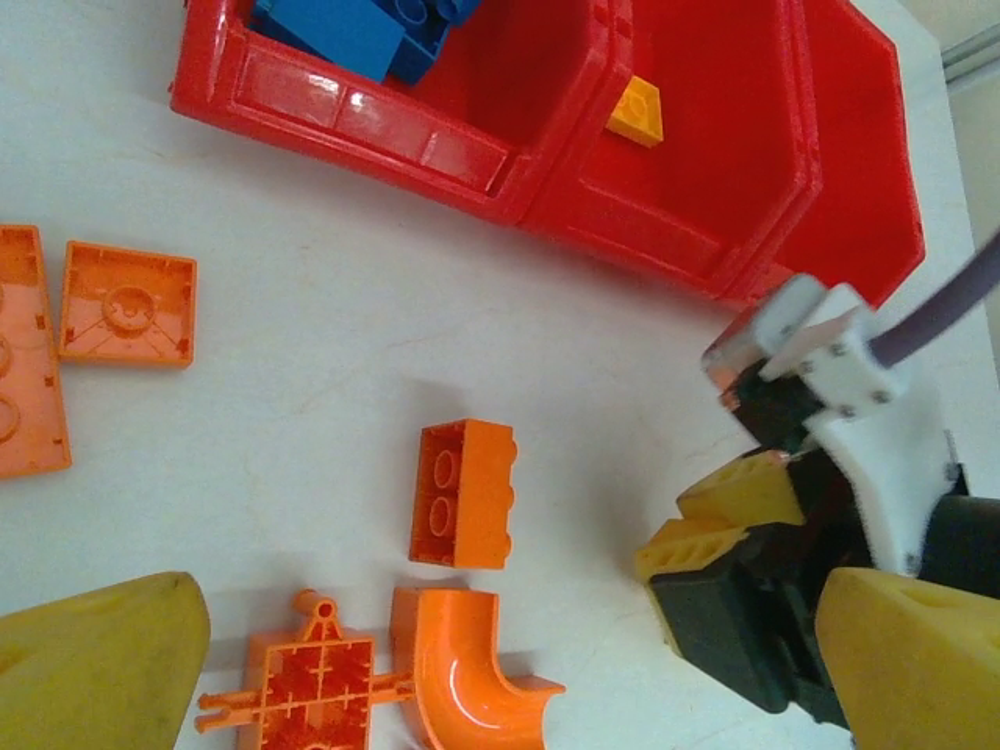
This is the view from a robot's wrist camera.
Operator question: how far should I jog the arm left/right and up/down to center on the curved orange lego located at <466, 707>?
1) left: 1 inch / up: 5 inches
2) left: 1 inch / down: 5 inches
Answer: 2) left: 1 inch / down: 5 inches
Is the small orange square located at <127, 297> within a radius of 10 inches around the gripper fingertips?
1) Yes
2) No
Answer: 1) Yes
Tell me how much farther the gripper must advance to line up with the block located at <636, 117>.
1) 21 inches
2) 11 inches
3) 42 inches
Answer: 2) 11 inches
Would the hand remain short of the curved orange lego located at <466, 707> following a 1.2 inches forward move along its axis?
1) Yes
2) No
Answer: 1) Yes
